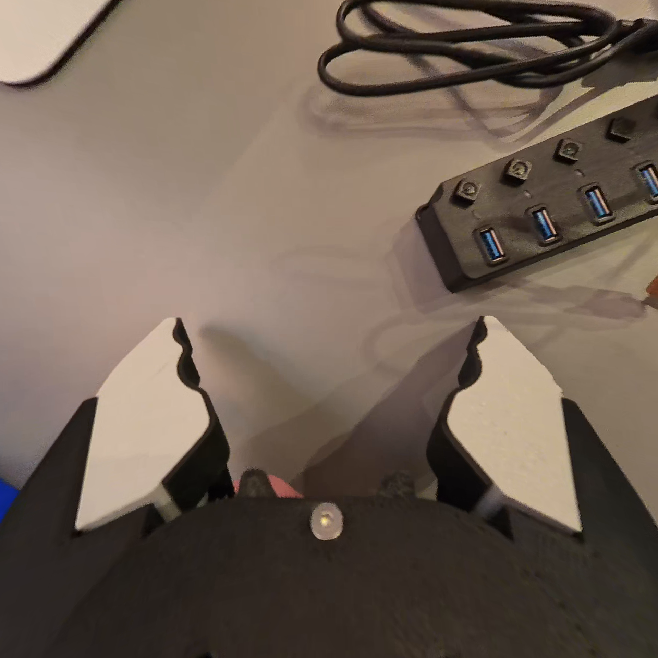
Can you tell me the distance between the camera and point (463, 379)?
3.84 inches

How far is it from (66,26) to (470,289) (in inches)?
10.47

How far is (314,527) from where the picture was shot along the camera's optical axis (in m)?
0.049

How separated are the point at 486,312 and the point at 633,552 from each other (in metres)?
0.100

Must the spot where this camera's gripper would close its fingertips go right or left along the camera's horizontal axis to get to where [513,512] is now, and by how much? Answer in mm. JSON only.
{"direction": "right", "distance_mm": 36}

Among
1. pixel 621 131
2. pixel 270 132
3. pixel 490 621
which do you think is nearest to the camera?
pixel 490 621

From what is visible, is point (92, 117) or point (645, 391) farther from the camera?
point (92, 117)

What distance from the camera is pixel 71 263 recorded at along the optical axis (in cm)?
15.1

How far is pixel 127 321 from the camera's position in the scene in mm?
146

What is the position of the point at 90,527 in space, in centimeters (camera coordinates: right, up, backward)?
(-4.5, -3.7, -5.2)

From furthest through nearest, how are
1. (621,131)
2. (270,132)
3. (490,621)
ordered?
(270,132)
(621,131)
(490,621)

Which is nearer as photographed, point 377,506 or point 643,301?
point 377,506

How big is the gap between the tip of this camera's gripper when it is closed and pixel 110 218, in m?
0.131

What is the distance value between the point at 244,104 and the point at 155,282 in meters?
0.108

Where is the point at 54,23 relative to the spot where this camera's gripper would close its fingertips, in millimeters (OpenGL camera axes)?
(-157, 163, -14)

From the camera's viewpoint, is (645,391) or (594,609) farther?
(645,391)

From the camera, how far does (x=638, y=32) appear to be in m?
0.121

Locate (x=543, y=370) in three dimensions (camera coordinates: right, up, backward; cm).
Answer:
(6.7, -1.3, -8.6)

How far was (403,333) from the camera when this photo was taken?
13.6 cm

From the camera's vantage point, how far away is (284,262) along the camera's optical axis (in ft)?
0.468

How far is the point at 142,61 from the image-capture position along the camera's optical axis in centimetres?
15.6

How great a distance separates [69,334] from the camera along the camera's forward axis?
148 mm

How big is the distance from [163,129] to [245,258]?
0.088 meters

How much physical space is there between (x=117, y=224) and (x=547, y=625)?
8.20 inches

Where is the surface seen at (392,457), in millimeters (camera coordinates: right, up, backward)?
(30, -61, -132)

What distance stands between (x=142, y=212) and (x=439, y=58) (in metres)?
0.177

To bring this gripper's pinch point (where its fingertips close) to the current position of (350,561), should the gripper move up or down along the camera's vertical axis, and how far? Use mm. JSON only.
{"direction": "down", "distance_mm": 48}
